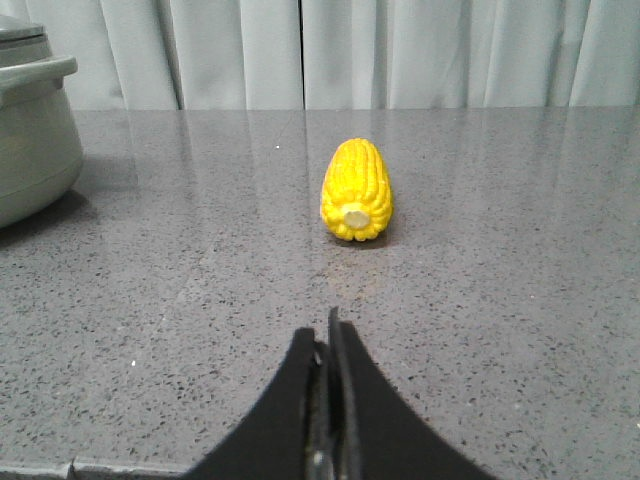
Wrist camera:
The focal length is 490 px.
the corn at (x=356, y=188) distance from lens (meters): 0.333
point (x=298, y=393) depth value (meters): 0.083
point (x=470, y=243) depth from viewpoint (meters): 0.347
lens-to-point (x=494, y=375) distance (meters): 0.230
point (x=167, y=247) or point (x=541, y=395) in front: point (x=541, y=395)
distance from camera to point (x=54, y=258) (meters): 0.347
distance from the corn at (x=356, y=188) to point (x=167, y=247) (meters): 0.143
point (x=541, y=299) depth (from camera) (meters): 0.283
